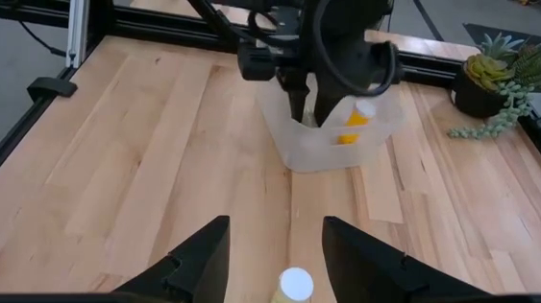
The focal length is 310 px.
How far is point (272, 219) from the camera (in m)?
0.35
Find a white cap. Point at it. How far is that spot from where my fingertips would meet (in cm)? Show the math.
Where the fingertips would meet: pixel (280, 227), depth ~ 10.9 cm
White cap: pixel (296, 284), depth ~ 24.1 cm
Ahead = object depth - fingertip depth = 24.1 - 10.9 = 13.2 cm
Right of the fingertips ~ 2.5 cm
Down from the fingertips ~ 6.7 cm
Distance = sqrt(ahead**2 + right**2 + down**2) = sqrt(13.2**2 + 2.5**2 + 6.7**2) = 15.0 cm
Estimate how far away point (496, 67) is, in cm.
46.9
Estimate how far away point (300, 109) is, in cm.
36.1
